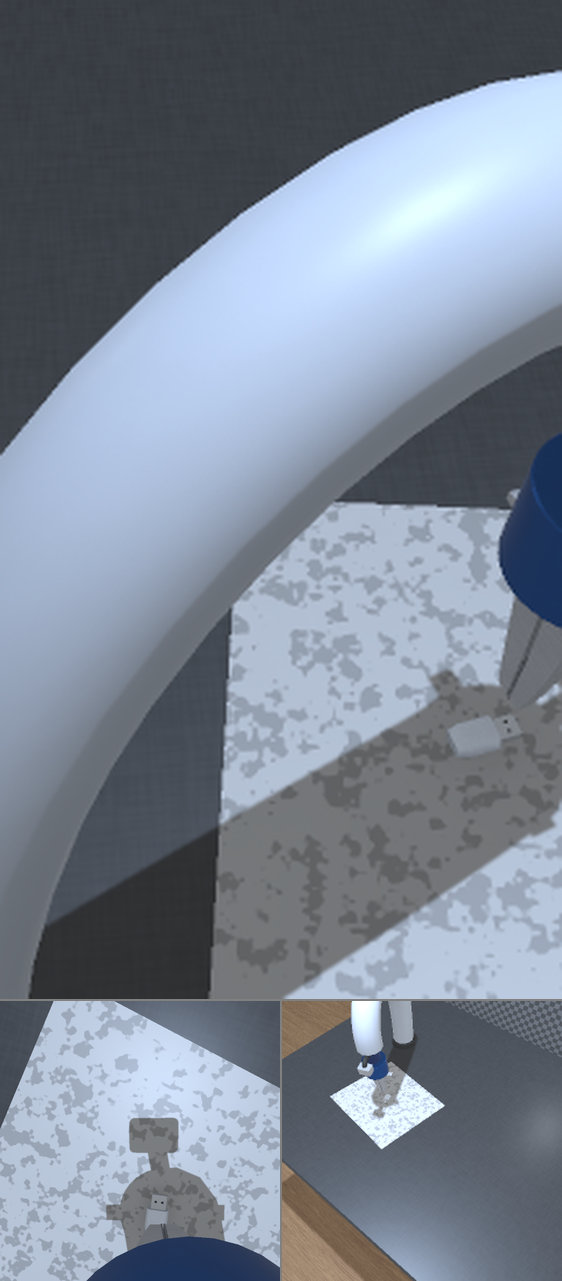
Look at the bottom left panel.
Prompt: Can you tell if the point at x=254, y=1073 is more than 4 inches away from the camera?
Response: Yes.

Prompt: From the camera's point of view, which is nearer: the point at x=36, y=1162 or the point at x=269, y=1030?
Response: The point at x=269, y=1030.

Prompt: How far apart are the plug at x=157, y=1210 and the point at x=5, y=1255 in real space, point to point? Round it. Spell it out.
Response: Six inches.

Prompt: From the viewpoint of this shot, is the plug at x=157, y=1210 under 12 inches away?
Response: Yes.

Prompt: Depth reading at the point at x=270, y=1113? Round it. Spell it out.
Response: Seven inches.

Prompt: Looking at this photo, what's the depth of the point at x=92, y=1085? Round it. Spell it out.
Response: Seven inches.

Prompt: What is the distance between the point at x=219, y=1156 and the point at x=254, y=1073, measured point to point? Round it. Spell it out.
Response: Three inches.

